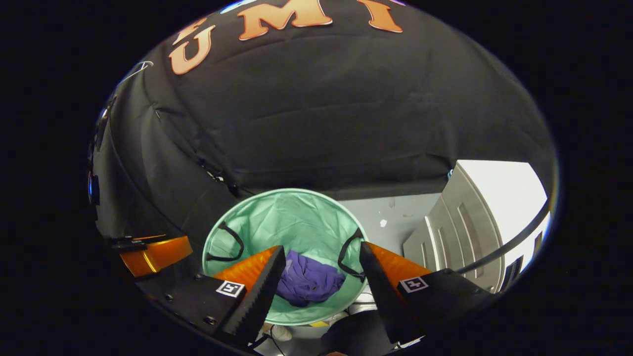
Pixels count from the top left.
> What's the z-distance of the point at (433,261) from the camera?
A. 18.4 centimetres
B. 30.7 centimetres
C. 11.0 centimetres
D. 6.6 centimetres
B
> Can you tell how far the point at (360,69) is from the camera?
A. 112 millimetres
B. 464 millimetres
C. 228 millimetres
B
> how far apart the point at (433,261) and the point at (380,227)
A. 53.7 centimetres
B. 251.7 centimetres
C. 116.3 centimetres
A
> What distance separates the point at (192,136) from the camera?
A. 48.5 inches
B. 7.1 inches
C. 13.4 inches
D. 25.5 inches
D
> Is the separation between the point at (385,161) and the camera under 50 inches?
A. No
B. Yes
B
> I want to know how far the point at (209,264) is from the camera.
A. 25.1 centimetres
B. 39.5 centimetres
A
